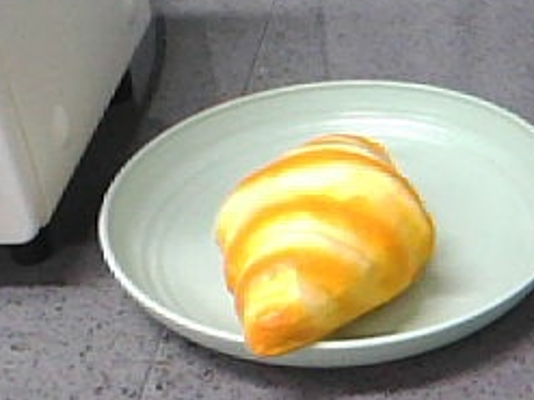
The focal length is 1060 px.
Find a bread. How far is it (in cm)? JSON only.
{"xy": [327, 232], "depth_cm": 37.1}
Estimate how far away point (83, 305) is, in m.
0.435
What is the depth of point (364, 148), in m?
0.416
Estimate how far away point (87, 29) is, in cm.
47.7
